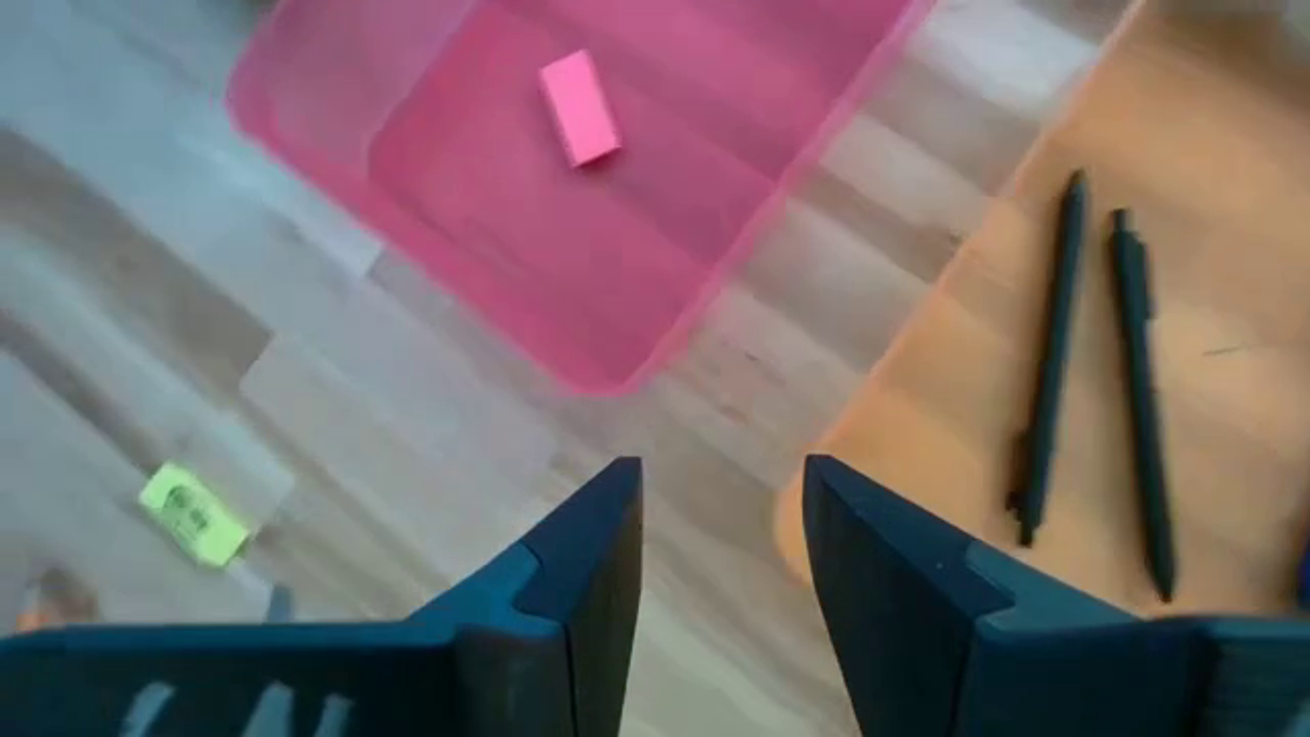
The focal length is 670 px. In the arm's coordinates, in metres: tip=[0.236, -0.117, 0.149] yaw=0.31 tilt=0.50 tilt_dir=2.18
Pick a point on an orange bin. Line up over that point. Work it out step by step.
Orange bin: pixel (1208, 267)
Spot straight below the gripper: (758, 462)
Error right in the image ~ 0.174 m
Error up in the image ~ 0.074 m
Image right, in the arm's axes = (cos(yaw), sin(yaw)) = (cos(0.31), sin(0.31)) = (0.952, 0.305)
Image up, in the arm's axes = (-sin(yaw), cos(yaw)) = (-0.305, 0.952)
Move = error right * image right + error up * image up = 0.174 * (0.952, 0.305) + 0.074 * (-0.305, 0.952) = (0.143, 0.124) m
Target = tip + move = (0.236, -0.117) + (0.143, 0.124) = (0.379, 0.007) m
Length of the move = sqrt(0.143**2 + 0.124**2) = 0.189 m
Lined up before the move (within 0.02 m)? 0.189 >= 0.02, so no
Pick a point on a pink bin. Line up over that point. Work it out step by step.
Pink bin: pixel (674, 187)
Spot straight below the gripper: (758, 462)
Error right in the image ~ -0.033 m
Error up in the image ~ 0.116 m
Image right, in the arm's axes = (cos(yaw), sin(yaw)) = (cos(0.31), sin(0.31)) = (0.952, 0.305)
Image up, in the arm's axes = (-sin(yaw), cos(yaw)) = (-0.305, 0.952)
Move = error right * image right + error up * image up = -0.033 * (0.952, 0.305) + 0.116 * (-0.305, 0.952) = (-0.067, 0.100) m
Target = tip + move = (0.236, -0.117) + (-0.067, 0.100) = (0.169, -0.017) m
Length of the move = sqrt((-0.067)**2 + 0.100**2) = 0.120 m
Lined up before the move (within 0.02 m)? 0.120 >= 0.02, so no
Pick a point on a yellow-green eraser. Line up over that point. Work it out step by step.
Yellow-green eraser: pixel (195, 512)
Spot straight below the gripper: (758, 462)
Error right in the image ~ -0.249 m
Error up in the image ~ -0.023 m
Image right, in the arm's axes = (cos(yaw), sin(yaw)) = (cos(0.31), sin(0.31)) = (0.952, 0.305)
Image up, in the arm's axes = (-sin(yaw), cos(yaw)) = (-0.305, 0.952)
Move = error right * image right + error up * image up = -0.249 * (0.952, 0.305) + (-0.023) * (-0.305, 0.952) = (-0.230, -0.098) m
Target = tip + move = (0.236, -0.117) + (-0.230, -0.098) = (0.006, -0.215) m
Length of the move = sqrt((-0.230)**2 + (-0.098)**2) = 0.250 m
Lined up before the move (within 0.02 m)? 0.250 >= 0.02, so no
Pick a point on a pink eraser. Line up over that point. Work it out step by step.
Pink eraser: pixel (582, 105)
Spot straight below the gripper: (758, 462)
Error right in the image ~ -0.070 m
Error up in the image ~ 0.151 m
Image right, in the arm's axes = (cos(yaw), sin(yaw)) = (cos(0.31), sin(0.31)) = (0.952, 0.305)
Image up, in the arm's axes = (-sin(yaw), cos(yaw)) = (-0.305, 0.952)
Move = error right * image right + error up * image up = -0.070 * (0.952, 0.305) + 0.151 * (-0.305, 0.952) = (-0.113, 0.122) m
Target = tip + move = (0.236, -0.117) + (-0.113, 0.122) = (0.123, 0.005) m
Length of the move = sqrt((-0.113)**2 + 0.122**2) = 0.166 m
Lined up before the move (within 0.02 m)? 0.166 >= 0.02, so no
